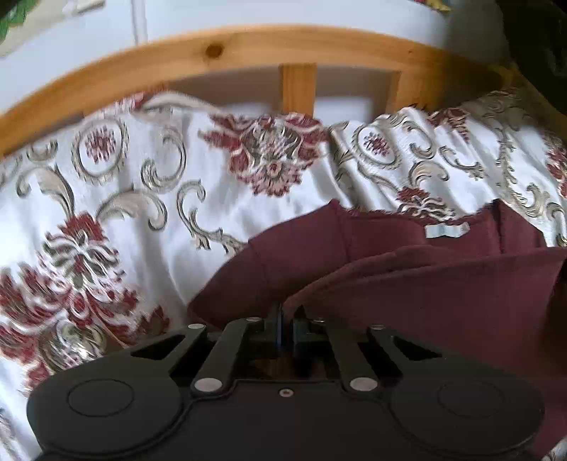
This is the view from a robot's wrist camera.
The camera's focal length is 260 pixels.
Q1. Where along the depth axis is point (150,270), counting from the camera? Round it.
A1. 20 centimeters

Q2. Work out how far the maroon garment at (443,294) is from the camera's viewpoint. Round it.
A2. 14 centimeters

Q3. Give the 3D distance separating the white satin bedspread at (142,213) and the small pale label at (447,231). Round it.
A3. 29 centimeters

